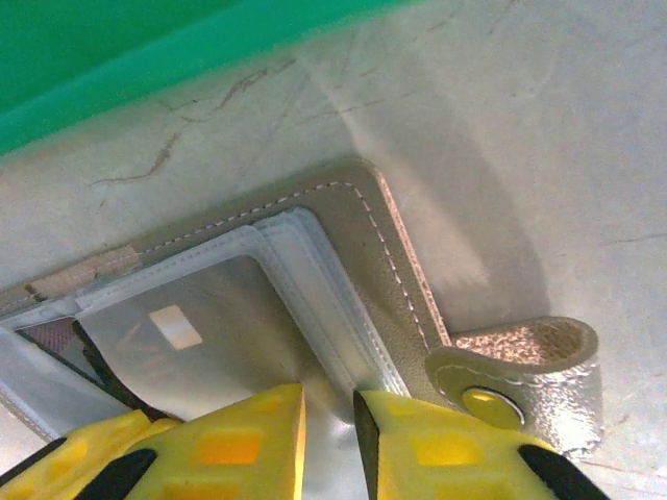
Estimate how far from the lens the open card holder at (388, 263) is. In cm, please. Use a full sentence. The distance between the lens and the open card holder at (388, 263) is 7.4cm.
In this picture, how far from the camera is the spot at pixel (200, 138) in cm? Use a full sentence. The image puts the spot at pixel (200, 138) at a depth of 7.6cm.
Is the camera more than 11cm away from the spot at pixel (85, 98)? Return a boolean. false
Compute the depth of the spot at pixel (62, 61) in camera coordinates. In cm, please. Use a full sentence. The spot at pixel (62, 61) is at a depth of 7.5cm.
What's the z-distance of the spot at pixel (540, 165) from the camera in cm? Use a full sentence. The spot at pixel (540, 165) is at a depth of 6.1cm.
